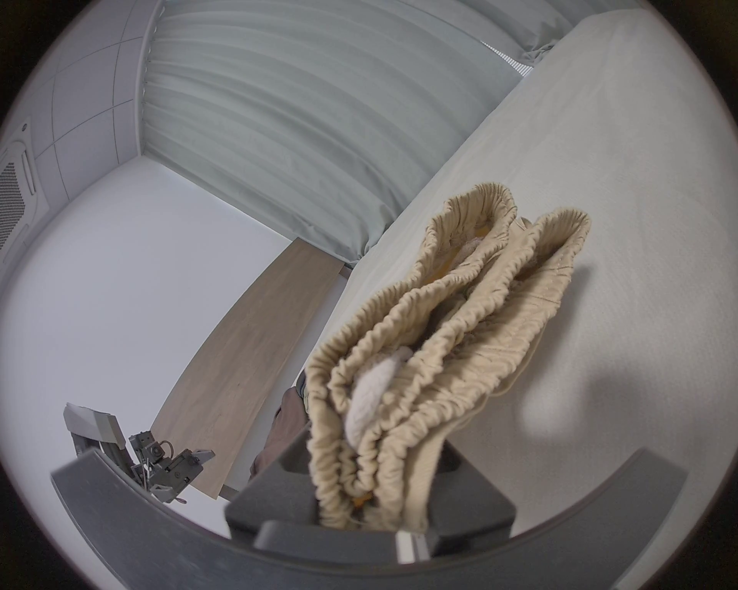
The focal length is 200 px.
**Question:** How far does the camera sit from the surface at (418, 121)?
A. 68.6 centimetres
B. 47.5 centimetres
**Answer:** A. 68.6 centimetres

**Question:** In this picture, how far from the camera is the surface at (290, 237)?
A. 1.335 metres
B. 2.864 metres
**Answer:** A. 1.335 metres

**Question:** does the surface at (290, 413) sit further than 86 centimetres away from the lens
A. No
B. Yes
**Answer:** A. No

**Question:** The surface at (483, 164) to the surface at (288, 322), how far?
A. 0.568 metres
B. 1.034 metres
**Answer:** B. 1.034 metres

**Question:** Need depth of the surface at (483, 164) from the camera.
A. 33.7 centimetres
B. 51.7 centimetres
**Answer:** A. 33.7 centimetres

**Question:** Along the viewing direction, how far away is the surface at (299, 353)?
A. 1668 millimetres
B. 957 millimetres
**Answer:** B. 957 millimetres

